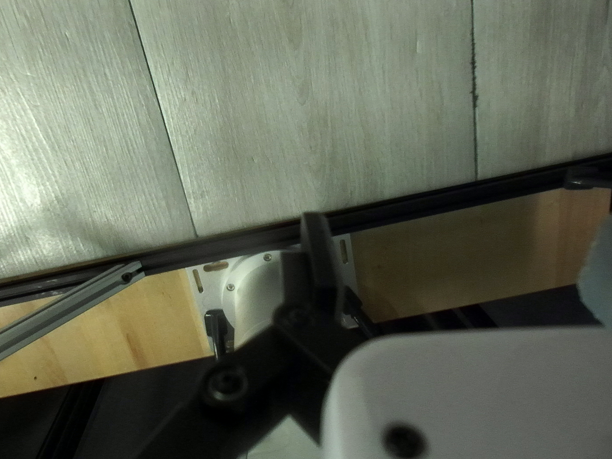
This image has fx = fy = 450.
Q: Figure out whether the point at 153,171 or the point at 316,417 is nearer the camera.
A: the point at 316,417
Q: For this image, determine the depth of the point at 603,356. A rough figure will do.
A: 83 millimeters
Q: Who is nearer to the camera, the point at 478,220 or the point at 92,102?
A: the point at 92,102
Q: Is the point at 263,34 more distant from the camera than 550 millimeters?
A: no
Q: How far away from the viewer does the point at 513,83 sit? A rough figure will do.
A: 472 millimeters
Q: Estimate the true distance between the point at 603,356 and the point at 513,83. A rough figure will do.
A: 451 millimeters
